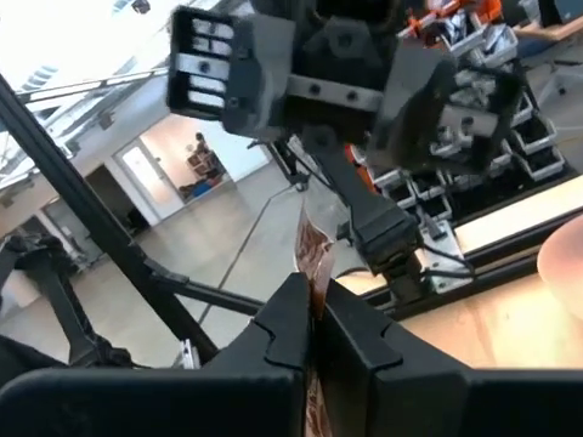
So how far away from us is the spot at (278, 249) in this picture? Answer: Roughly 349.8 cm from the viewpoint.
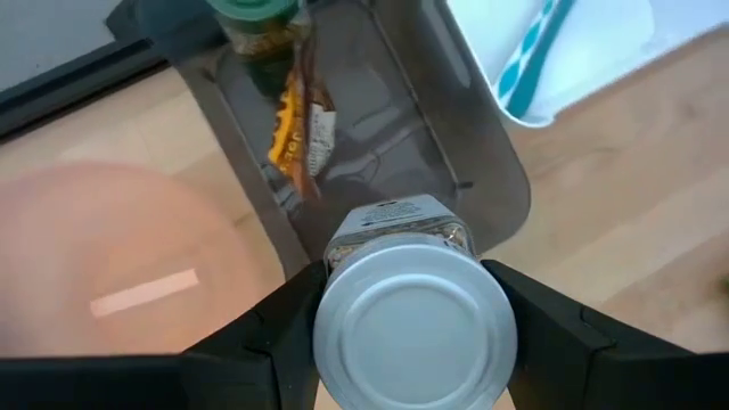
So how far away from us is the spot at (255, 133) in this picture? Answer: Roughly 25.4 cm from the viewpoint.
